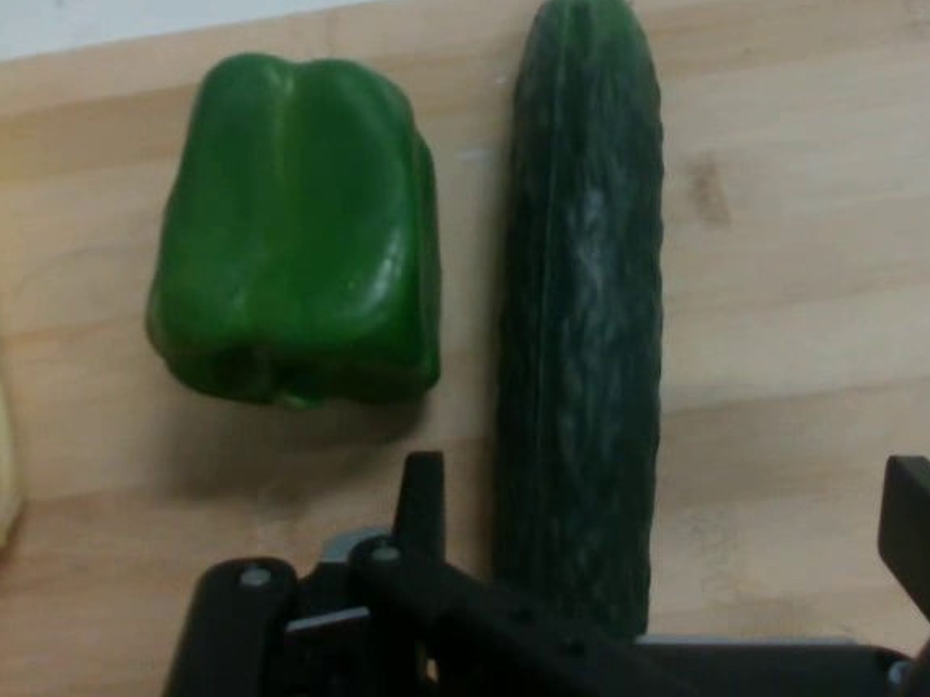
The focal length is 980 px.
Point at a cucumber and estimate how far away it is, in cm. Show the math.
Location: (583, 306)
Endpoints: (500, 305), (661, 311)
Span in pixels = √((661 - 500)² + (311 - 305)²) = 161 px
Physical span ≈ 4.0 cm
Distance from the camera = focal length · physical span / span in pixels = 980 · 4.0 / 161 = 24.3 cm
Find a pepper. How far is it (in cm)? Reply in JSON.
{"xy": [296, 232], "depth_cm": 21.0}
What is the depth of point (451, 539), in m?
0.247
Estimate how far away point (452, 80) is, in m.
0.283
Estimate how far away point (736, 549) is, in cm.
24.1
